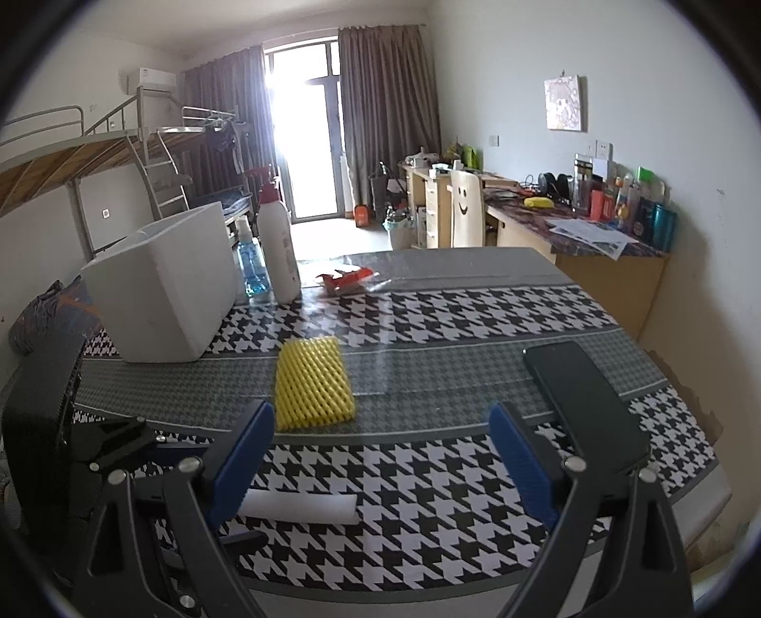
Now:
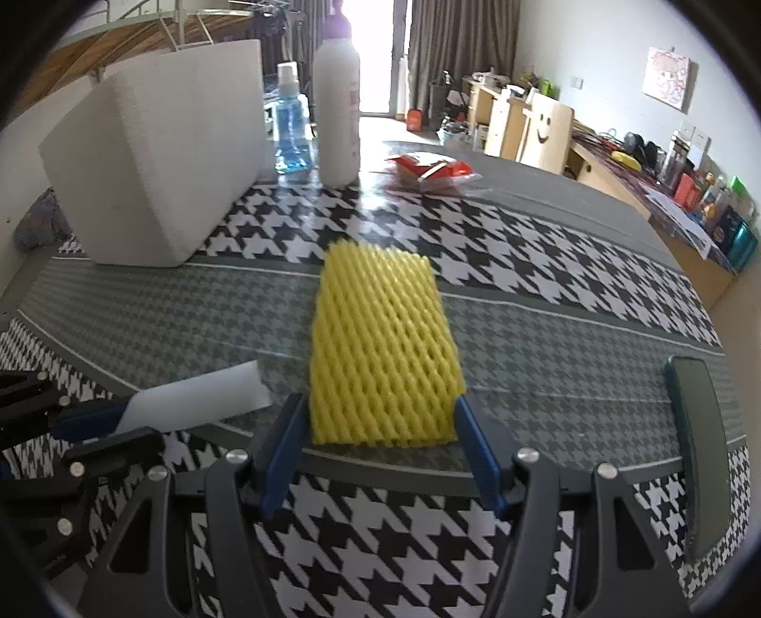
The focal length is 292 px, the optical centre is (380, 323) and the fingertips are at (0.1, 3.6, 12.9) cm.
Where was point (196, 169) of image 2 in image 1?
[198, 300]
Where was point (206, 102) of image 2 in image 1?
[197, 255]
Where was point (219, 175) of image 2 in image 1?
[213, 301]
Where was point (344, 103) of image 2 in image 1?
[281, 246]
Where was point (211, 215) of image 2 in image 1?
[212, 328]
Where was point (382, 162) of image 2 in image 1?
[314, 279]
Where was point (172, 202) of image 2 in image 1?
[188, 321]
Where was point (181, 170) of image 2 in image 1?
[190, 301]
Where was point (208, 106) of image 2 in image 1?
[198, 257]
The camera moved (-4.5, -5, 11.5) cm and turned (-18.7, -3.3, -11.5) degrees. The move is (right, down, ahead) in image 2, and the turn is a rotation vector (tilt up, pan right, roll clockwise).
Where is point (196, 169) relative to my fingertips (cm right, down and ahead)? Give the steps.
In image 1: (198, 300)
Lens distortion: too large to triangulate
Depth by eye ≈ 16.2 cm
Right of the camera ≈ -13.7 cm
Down from the camera ≈ -11.4 cm
From the fingertips = (right, down, depth) - fingertips = (-13.7, -11.4, 16.2) - (0.1, 3.6, 12.9) = (-13.8, -15.0, 3.3) cm
If I closed now, would that point be between the fingertips? no
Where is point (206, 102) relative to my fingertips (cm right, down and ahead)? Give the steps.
In image 1: (197, 255)
Lens distortion: too large to triangulate
Depth by eye ≈ 14.5 cm
Right of the camera ≈ -13.5 cm
Down from the camera ≈ -17.2 cm
From the fingertips = (right, down, depth) - fingertips = (-13.5, -17.2, 14.5) - (0.1, 3.6, 12.9) = (-13.6, -20.8, 1.6) cm
If I closed now, would that point be between the fingertips? no
